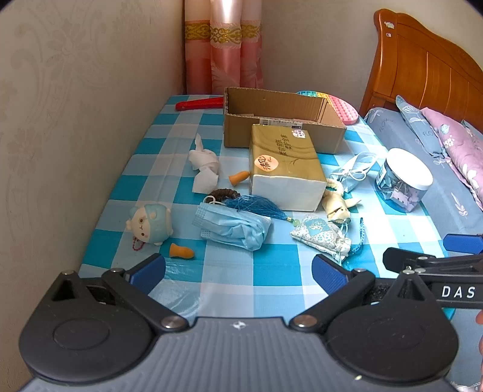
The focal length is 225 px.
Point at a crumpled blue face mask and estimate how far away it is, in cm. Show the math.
Position in the image: (233, 226)
Endpoints: (195, 212), (265, 238)
Span in the image = sqrt((265 - 195)^2 + (238 - 212)^2) = 75 px
Actual span: about 8.4 cm
Distance from the camera = focal length * actual span / span in the image = 225 * 8.4 / 75 = 25.2 cm
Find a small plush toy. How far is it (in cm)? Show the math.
Position in the image: (151, 223)
Endpoints: (150, 203), (150, 243)
Span in the image = 243 - 203 = 40 px
Actual span: about 4.5 cm
Distance from the camera = focal length * actual span / span in the image = 225 * 4.5 / 40 = 25.3 cm
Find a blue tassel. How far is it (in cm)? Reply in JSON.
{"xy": [256, 205], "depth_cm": 28.9}
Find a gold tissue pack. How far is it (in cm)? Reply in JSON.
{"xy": [285, 168], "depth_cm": 27.1}
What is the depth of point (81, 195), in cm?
23.6
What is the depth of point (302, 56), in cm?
101.1
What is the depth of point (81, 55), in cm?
17.4
